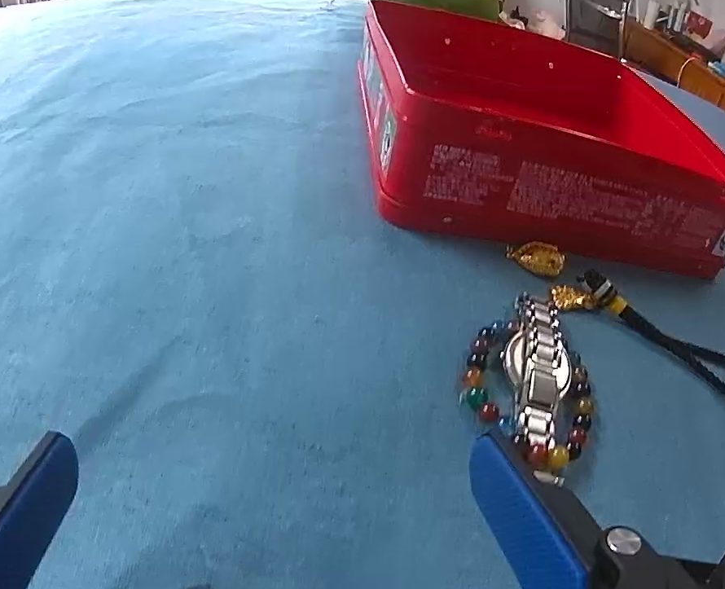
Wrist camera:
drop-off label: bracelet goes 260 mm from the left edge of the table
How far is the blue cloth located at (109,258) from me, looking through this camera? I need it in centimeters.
19.7 centimeters
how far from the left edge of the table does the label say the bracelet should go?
the label says it should go 260 mm from the left edge.
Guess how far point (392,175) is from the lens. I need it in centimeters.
23.6 centimeters
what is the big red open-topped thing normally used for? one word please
storage
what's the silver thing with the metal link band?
a wristwatch
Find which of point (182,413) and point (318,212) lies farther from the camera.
Point (318,212)
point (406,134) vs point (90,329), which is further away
Point (406,134)
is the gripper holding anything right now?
no, the gripper's jaws are open and empty.
